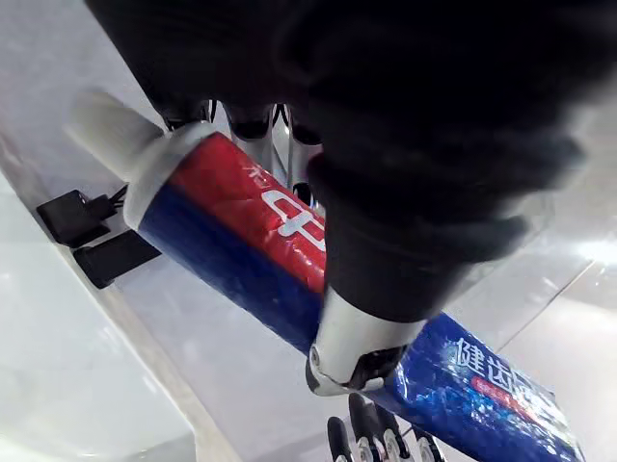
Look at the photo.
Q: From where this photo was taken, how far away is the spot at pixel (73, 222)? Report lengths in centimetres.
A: That's 26.0 centimetres.
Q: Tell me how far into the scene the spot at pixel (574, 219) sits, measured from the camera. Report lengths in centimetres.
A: 69.9 centimetres from the camera.
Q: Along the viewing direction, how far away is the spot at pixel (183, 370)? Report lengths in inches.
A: Maybe 15.3 inches.
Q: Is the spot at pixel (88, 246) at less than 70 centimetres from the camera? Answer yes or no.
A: Yes.
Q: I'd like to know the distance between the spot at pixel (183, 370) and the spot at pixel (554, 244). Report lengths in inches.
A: 31.7 inches
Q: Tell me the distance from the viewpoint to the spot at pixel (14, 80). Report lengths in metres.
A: About 0.299 metres from the camera.
